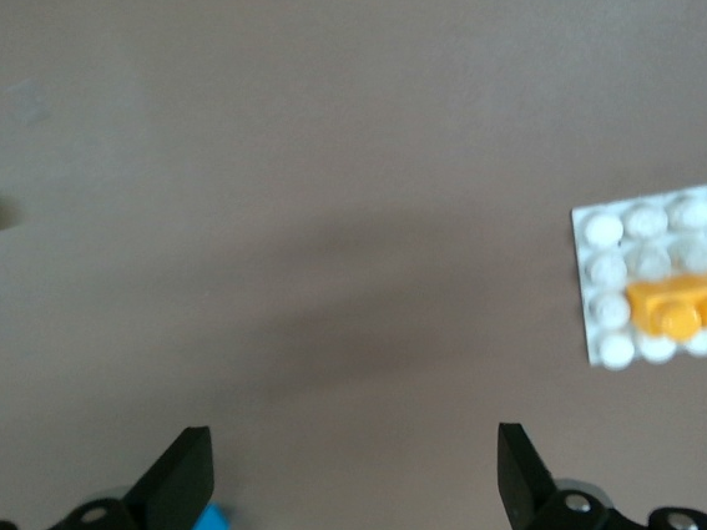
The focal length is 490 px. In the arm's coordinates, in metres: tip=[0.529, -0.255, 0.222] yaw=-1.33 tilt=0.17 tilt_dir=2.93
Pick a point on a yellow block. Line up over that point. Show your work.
Yellow block: pixel (686, 306)
Going straight down, the gripper lands at: (396, 259)
Offset right in the picture ≈ 0.199 m
Offset up in the picture ≈ -0.018 m
Picture right, in the arm's axes = (cos(yaw), sin(yaw)) = (cos(-1.33), sin(-1.33)) = (0.238, -0.971)
Picture up, in the arm's axes = (-sin(yaw), cos(yaw)) = (0.971, 0.238)
Move = offset right × picture right + offset up × picture up = 0.199 × (0.238, -0.971) + (-0.018) × (0.971, 0.238) = (0.030, -0.198) m
Target = tip + move = (0.529, -0.255) + (0.030, -0.198) = (0.559, -0.453) m
Distance to move = √(0.030² + (-0.198)²) = 0.200 m
Lined up before moving (within 0.02 m)? 0.200 ≥ 0.02, so no
